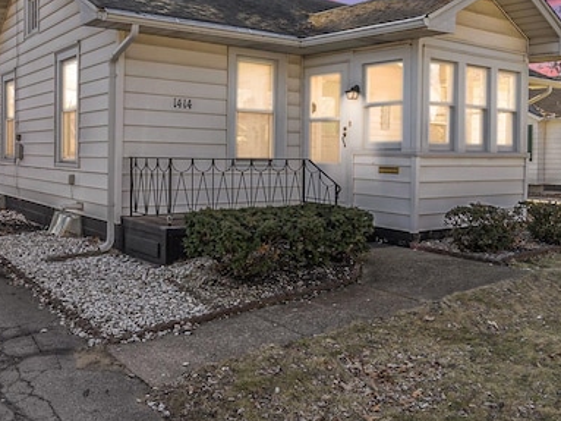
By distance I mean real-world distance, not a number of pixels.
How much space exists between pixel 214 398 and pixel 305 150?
625 cm

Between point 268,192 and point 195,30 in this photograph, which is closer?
point 195,30

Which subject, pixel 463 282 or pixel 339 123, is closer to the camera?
pixel 463 282

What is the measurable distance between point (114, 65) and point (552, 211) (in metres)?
6.44

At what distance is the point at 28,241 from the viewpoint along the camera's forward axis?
26.9 feet

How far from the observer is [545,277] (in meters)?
6.72

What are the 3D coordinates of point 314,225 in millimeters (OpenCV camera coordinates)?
(334, 145, 6013)

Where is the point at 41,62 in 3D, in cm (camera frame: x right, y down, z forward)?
(-416, -258, 952)

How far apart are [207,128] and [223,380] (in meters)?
5.04

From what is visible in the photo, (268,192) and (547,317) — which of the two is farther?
(268,192)

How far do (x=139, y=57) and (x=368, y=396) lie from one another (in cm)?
537

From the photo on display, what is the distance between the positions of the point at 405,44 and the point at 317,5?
409 centimetres

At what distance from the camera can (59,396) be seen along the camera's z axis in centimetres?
352

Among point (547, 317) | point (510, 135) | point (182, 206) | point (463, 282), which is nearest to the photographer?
point (547, 317)

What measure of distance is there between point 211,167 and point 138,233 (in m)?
1.68

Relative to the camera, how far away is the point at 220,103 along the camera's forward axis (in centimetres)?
822

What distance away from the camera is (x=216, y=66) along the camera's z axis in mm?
8086

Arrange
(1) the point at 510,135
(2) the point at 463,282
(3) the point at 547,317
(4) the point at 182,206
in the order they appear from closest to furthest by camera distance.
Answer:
(3) the point at 547,317 → (2) the point at 463,282 → (4) the point at 182,206 → (1) the point at 510,135

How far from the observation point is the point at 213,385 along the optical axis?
3.67 m

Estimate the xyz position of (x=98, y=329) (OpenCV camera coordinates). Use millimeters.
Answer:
(-1494, 974, 4645)

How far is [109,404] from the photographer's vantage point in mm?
3465

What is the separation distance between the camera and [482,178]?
9.29 m

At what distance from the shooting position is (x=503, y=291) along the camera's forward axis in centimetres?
608
